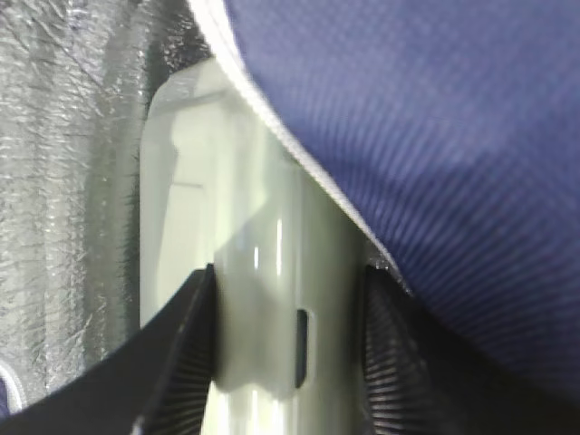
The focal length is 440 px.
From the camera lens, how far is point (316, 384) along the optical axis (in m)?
0.101

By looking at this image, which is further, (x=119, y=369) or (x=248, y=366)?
(x=248, y=366)

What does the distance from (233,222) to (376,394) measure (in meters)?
0.050

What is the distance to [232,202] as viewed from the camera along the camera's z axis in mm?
105

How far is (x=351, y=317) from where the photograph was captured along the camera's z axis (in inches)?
4.25

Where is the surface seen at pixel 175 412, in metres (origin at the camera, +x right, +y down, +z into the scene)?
(-0.019, 0.035, 0.073)

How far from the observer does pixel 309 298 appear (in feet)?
0.329

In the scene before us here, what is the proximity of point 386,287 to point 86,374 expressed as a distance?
62 millimetres

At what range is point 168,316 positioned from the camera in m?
0.090

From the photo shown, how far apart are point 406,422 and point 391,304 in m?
0.024

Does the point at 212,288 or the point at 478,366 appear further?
the point at 212,288

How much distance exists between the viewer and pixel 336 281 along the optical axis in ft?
0.341

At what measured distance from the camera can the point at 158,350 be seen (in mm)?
78

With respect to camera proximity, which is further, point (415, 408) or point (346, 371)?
point (346, 371)

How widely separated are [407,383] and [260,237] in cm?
4.3

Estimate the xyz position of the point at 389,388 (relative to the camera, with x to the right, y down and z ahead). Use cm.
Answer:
(1.9, 3.7, 8.8)

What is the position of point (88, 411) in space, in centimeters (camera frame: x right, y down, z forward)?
(-2.7, 2.8, 6.0)

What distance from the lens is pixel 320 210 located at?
0.333 feet

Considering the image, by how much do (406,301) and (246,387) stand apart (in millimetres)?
41

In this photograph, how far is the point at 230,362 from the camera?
0.345 feet

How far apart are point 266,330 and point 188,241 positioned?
0.037 m
